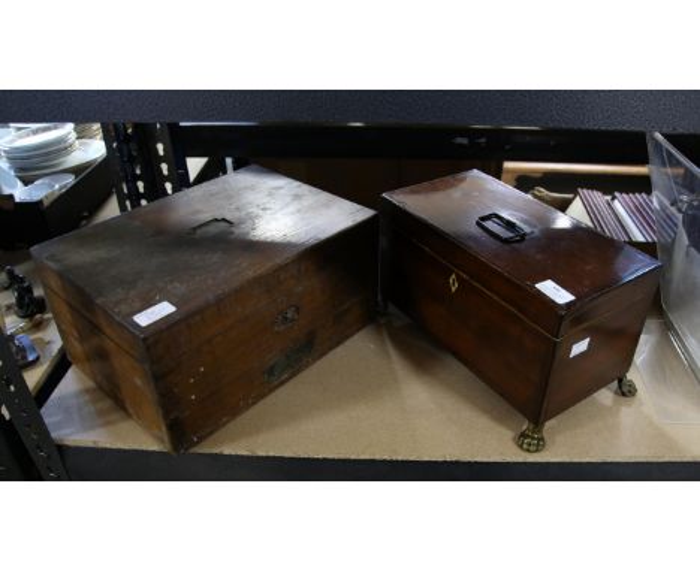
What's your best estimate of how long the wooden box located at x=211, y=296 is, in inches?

16.9

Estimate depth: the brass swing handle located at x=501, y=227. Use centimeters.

106.2

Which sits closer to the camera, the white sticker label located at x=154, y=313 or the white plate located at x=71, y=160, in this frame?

white sticker label

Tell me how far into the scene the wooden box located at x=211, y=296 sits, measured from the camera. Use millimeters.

967

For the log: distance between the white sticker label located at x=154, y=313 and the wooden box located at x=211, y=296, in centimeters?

7.0

